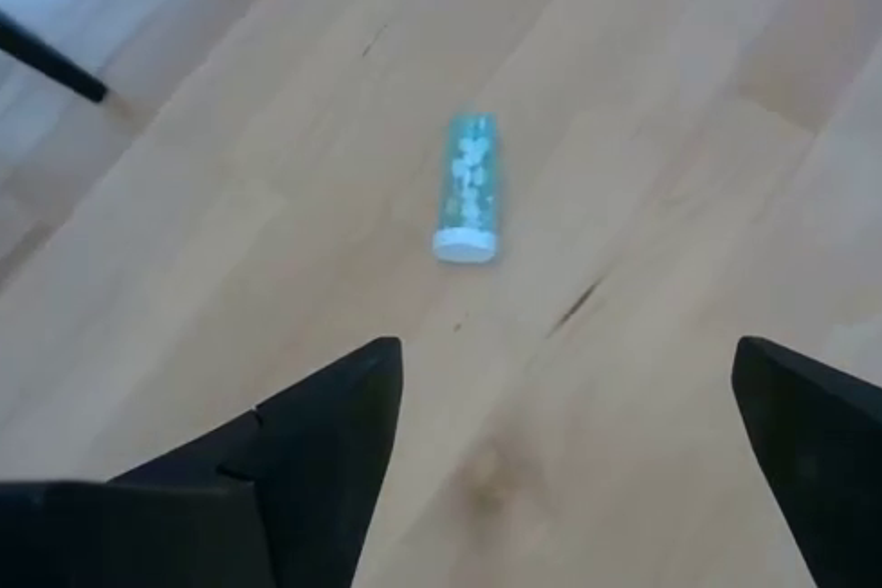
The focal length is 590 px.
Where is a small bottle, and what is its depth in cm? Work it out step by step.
Pixel: (464, 244)
Edge pixels: (442, 188), (495, 188)
Size in the image = 495 − 442 = 53 px
True size ≈ 2.3 cm
Distance = focal length × true size ÷ size in the image = 590 × 2.3 ÷ 53 = 25.6 cm
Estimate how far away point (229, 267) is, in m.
0.28
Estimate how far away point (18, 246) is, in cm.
29.7
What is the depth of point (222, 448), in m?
0.06
